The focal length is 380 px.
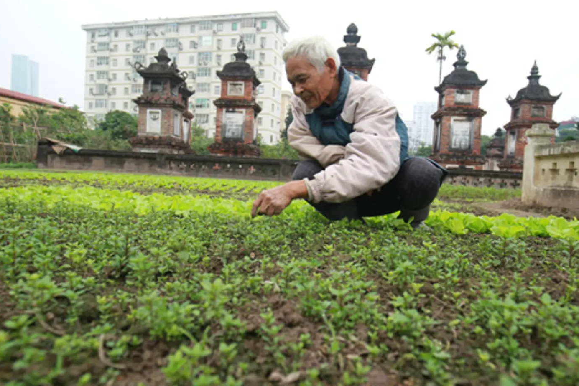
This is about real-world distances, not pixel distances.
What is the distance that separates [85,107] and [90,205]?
214 feet

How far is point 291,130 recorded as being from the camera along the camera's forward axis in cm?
293

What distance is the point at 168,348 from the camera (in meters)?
1.12

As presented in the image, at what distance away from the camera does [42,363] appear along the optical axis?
3.18ft

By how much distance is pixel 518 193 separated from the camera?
1205cm

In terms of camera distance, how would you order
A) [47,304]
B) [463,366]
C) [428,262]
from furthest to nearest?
[428,262]
[47,304]
[463,366]

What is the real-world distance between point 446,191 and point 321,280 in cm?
1054

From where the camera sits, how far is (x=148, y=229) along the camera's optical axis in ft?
7.98

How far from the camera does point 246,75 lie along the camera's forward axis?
18.4 meters

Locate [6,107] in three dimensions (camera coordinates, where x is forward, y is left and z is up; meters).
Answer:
(24.58, 17.82, 5.44)

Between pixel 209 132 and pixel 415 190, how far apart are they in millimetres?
56623

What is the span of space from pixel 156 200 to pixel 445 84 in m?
18.2

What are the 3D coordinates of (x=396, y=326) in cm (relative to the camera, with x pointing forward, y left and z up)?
(121, -34, -42)

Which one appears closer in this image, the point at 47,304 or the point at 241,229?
the point at 47,304

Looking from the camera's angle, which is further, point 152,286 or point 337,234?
point 337,234

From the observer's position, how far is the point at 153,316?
1.16 m

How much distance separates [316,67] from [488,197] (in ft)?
31.4

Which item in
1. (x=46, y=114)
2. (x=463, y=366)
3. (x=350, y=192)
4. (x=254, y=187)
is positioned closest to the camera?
(x=463, y=366)

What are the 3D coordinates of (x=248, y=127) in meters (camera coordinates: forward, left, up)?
(18.37, 1.93, 3.16)

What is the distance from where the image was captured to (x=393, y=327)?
1210 mm

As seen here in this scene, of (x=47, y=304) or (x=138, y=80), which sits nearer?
(x=47, y=304)

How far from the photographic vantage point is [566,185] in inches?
226

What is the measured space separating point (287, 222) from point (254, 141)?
16.5 metres
